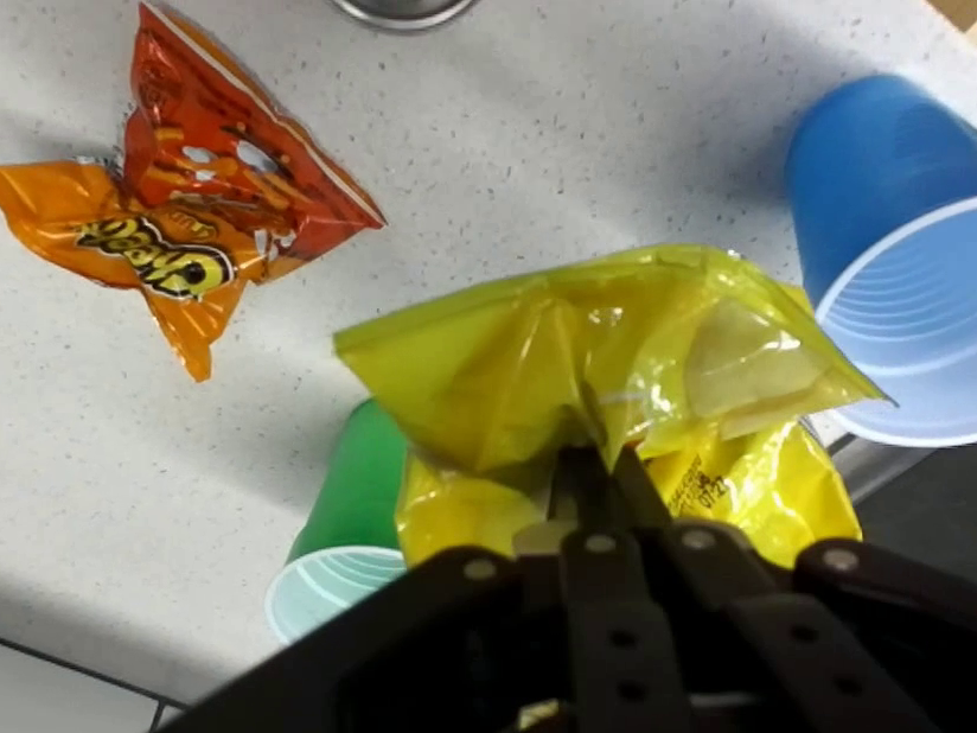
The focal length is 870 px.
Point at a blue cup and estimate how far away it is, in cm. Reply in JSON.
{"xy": [975, 272], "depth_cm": 29.4}
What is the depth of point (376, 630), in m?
0.105
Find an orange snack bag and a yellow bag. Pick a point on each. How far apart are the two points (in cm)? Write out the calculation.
Orange snack bag: at (231, 201), depth ≈ 32.1 cm
Yellow bag: at (649, 349), depth ≈ 15.8 cm
Difference in the image plane ≈ 13.4 cm
Depth difference = 32.1 − 15.8 = 16.3 cm
Total distance = √(difference in the image plane² + depth difference²) = √(13.4² + 16.3²) = 21.1 cm
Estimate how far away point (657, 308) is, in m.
0.158
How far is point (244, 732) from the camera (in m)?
0.089
